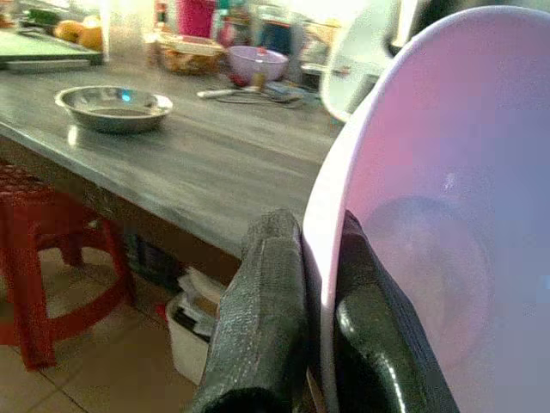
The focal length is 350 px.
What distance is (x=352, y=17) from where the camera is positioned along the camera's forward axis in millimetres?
646

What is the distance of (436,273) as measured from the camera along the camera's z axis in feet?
0.48

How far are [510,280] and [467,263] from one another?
19 millimetres

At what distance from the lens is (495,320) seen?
5.83 inches

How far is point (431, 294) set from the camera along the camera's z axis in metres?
0.14

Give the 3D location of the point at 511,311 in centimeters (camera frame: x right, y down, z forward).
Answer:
(10.1, 4.6, 14.7)

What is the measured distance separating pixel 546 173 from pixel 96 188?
37.5 cm

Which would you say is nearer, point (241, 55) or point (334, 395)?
point (334, 395)

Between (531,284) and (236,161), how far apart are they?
1.087ft

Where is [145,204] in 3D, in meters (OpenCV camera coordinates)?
(-0.122, 0.001, 0.331)

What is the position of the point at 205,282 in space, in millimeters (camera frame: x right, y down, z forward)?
(-160, 186, 823)

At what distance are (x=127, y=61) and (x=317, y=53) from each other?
1.424ft

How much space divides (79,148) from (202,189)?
0.517 ft

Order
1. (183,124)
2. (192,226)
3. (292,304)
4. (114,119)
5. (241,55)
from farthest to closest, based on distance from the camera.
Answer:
(241,55) > (183,124) > (114,119) > (192,226) > (292,304)

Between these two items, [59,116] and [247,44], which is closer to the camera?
[59,116]

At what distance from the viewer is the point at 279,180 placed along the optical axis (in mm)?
401

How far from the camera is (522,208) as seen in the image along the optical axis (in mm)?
144

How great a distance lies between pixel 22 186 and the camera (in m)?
0.76

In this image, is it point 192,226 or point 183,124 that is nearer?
point 192,226

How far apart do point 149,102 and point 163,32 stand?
1.335ft

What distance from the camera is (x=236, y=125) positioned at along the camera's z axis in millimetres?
546

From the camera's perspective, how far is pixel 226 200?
0.34m

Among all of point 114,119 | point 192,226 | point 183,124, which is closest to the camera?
point 192,226
